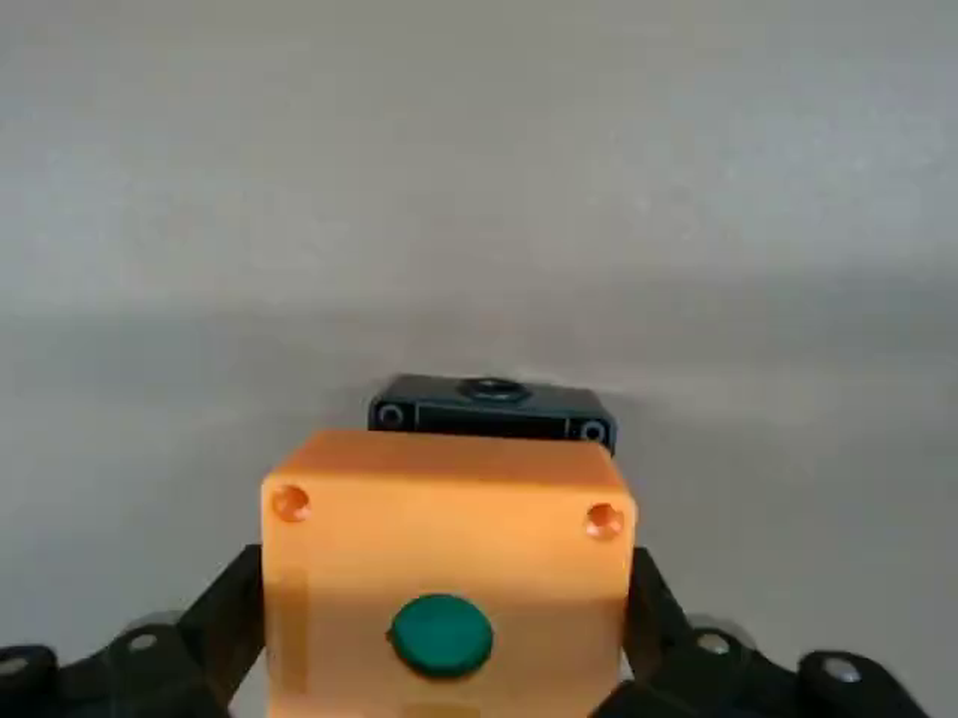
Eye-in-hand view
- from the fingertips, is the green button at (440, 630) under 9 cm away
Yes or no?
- Yes.
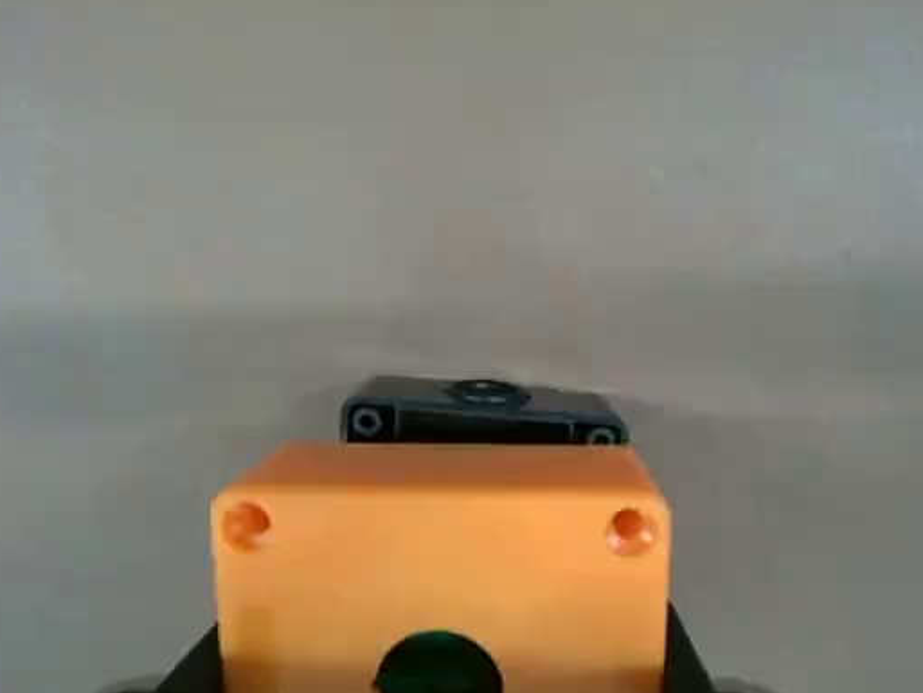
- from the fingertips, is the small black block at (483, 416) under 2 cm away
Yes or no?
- No.
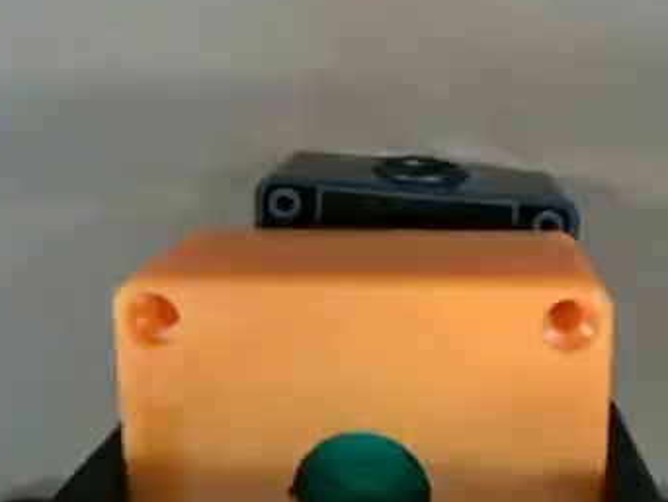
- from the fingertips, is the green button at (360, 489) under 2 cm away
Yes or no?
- No.
